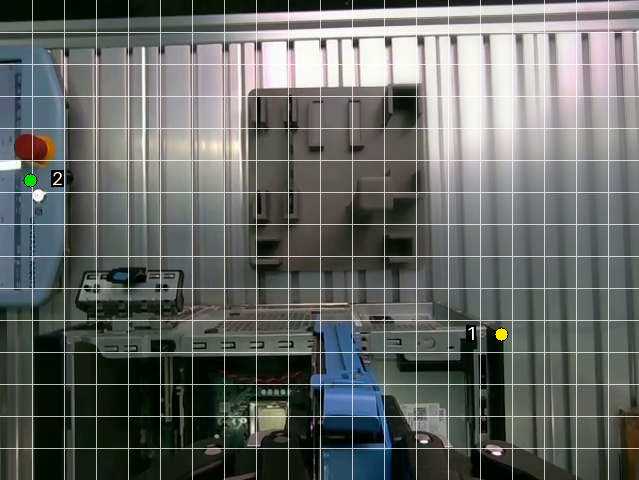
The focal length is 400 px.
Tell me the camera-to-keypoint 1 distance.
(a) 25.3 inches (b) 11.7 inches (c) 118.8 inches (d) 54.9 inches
b

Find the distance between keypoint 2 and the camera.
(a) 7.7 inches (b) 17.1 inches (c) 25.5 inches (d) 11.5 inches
b

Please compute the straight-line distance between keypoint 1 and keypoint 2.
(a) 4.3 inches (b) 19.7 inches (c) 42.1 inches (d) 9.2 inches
b

